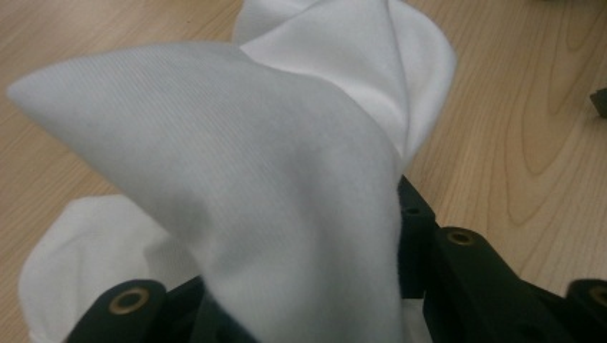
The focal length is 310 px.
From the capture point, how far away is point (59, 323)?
0.12 meters

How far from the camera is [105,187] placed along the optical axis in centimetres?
16.6

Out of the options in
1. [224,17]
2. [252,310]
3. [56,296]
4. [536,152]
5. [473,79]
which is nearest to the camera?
[252,310]

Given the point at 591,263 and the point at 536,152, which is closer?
the point at 591,263

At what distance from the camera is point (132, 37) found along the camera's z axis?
0.730 ft

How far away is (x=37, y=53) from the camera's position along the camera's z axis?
22.5 centimetres

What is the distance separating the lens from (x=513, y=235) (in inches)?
5.30

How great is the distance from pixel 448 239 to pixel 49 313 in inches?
5.78

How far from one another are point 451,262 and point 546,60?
17.4cm

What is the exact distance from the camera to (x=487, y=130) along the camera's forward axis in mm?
159

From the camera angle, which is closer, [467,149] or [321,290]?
[321,290]

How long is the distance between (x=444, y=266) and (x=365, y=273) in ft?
0.06

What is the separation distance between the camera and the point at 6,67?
0.22 m

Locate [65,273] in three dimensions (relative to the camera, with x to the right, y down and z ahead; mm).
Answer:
(-99, 42, 127)

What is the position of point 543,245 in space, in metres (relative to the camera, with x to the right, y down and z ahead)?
(0.102, 0.031, 0.131)

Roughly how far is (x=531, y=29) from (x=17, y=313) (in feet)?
1.00

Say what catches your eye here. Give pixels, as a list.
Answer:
- cloth (287,186)

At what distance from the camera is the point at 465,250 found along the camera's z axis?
71 millimetres
